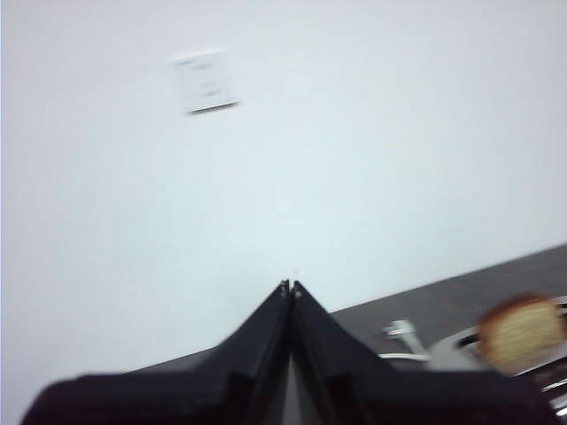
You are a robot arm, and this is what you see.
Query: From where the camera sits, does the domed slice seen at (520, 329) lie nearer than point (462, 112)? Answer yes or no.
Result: yes
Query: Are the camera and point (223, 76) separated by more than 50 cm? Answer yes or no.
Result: yes
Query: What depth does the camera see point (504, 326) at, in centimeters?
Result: 43 cm
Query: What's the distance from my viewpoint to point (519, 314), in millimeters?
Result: 431 mm
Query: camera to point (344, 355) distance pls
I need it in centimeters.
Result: 9 cm
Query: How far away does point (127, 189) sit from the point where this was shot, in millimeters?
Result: 774 mm
